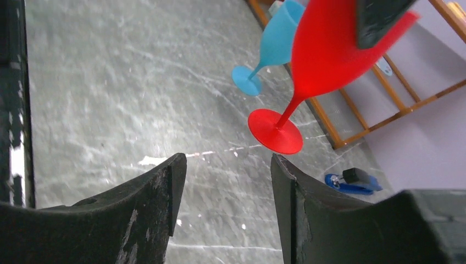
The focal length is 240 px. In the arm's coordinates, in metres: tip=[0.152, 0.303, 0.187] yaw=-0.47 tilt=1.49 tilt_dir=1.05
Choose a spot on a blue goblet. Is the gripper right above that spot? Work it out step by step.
Blue goblet: pixel (280, 28)
Going straight down, the gripper lands at: (151, 222)
Gap right in the picture ≈ 0.104 m
Gap up in the picture ≈ 0.270 m
Picture right, in the arm's axes = (cos(yaw), sin(yaw)) = (cos(-0.47), sin(-0.47)) = (0.892, -0.453)
Picture up, in the arm's axes = (-sin(yaw), cos(yaw)) = (0.453, 0.892)
Move = gap right · picture right + gap up · picture up = 0.104 · (0.892, -0.453) + 0.270 · (0.453, 0.892) = (0.215, 0.194) m
Goal = tip + move = (0.152, 0.303) + (0.215, 0.194) = (0.367, 0.497) m
Length of the move = √(0.215² + 0.194²) = 0.290 m
Lined up (within 0.02 m)? 0.290 ≥ 0.02, so no
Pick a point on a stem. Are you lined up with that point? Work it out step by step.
Stem: pixel (297, 100)
Going straight down, the gripper lands at: (151, 222)
Gap right in the picture ≈ 0.095 m
Gap up in the picture ≈ 0.107 m
Picture right, in the arm's axes = (cos(yaw), sin(yaw)) = (cos(-0.47), sin(-0.47)) = (0.892, -0.453)
Picture up, in the arm's axes = (-sin(yaw), cos(yaw)) = (0.453, 0.892)
Move = gap right · picture right + gap up · picture up = 0.095 · (0.892, -0.453) + 0.107 · (0.453, 0.892) = (0.133, 0.052) m
Goal = tip + move = (0.152, 0.303) + (0.133, 0.052) = (0.285, 0.355) m
Length of the move = √(0.133² + 0.052²) = 0.143 m
Lined up (within 0.02 m)? 0.143 ≥ 0.02, so no
